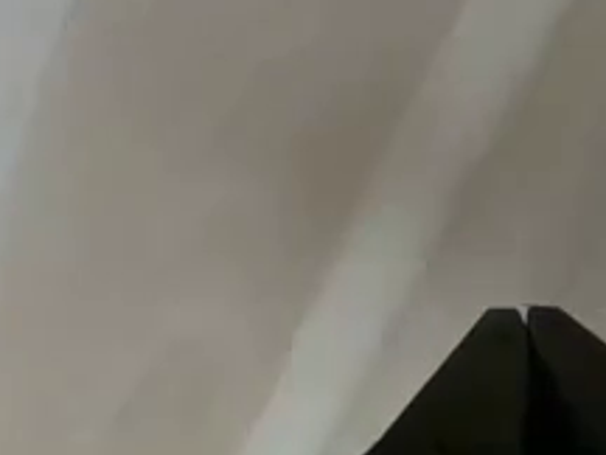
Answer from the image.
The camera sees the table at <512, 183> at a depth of 0.12 m.
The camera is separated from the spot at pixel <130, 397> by 0.14 m.
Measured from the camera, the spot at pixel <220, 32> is 0.12 m away.
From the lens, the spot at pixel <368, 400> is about 0.13 m away.
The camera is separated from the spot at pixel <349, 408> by 0.13 m.
